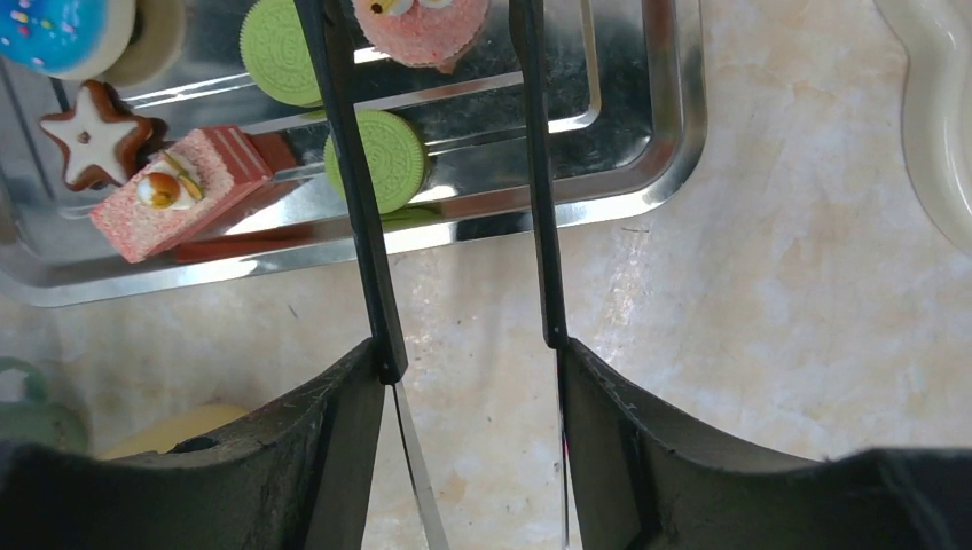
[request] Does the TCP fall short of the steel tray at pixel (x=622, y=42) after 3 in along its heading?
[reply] yes
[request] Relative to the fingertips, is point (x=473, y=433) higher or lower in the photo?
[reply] In the photo, point (x=473, y=433) appears lower than the fingertips.
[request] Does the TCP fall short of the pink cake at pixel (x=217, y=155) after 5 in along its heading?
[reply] no
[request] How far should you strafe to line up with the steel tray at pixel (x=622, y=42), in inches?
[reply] My estimate is 2.4 in to the right.
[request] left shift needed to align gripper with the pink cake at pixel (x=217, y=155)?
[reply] yes
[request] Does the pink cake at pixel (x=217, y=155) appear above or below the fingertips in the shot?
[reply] In the shot, the pink cake at pixel (x=217, y=155) is above the fingertips.
